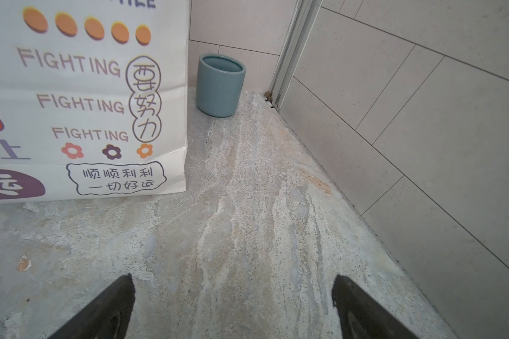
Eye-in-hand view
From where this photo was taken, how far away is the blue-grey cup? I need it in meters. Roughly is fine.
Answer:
Approximately 0.31 m.
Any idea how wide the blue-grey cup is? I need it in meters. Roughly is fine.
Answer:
Probably around 0.07 m.
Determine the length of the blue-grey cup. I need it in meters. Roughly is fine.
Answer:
Estimated 0.10 m.
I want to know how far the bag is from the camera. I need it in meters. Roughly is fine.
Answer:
0.12 m from the camera.
